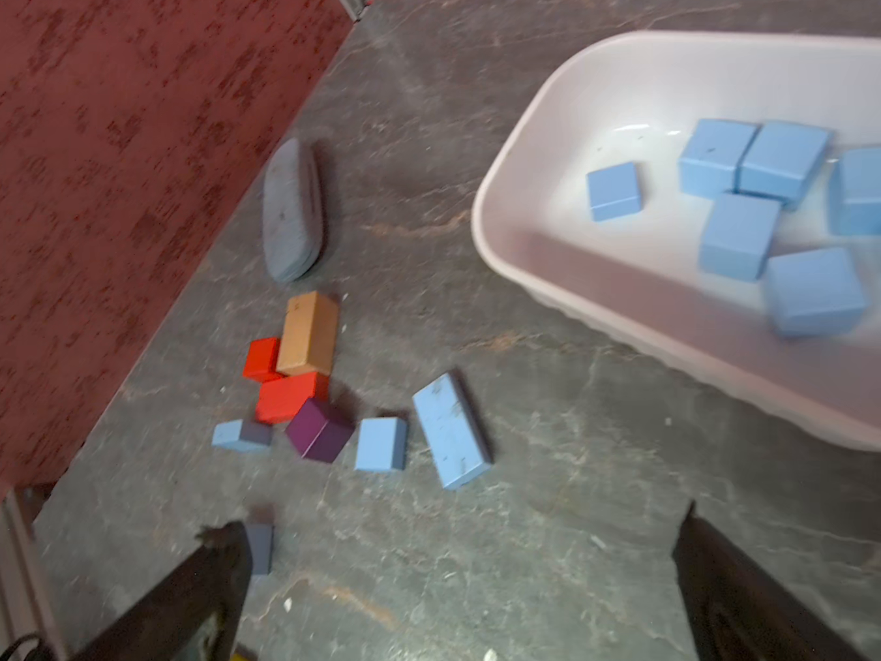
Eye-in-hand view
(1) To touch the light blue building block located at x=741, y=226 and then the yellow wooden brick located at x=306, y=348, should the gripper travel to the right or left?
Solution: Left.
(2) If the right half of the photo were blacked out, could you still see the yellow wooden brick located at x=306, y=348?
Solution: Yes.
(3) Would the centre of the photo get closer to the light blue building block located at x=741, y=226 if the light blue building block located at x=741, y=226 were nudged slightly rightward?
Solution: No.
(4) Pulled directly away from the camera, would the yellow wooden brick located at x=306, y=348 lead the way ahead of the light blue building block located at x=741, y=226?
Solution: Yes.
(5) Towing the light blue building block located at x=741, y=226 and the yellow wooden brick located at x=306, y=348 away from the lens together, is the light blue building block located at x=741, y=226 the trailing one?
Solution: Yes.
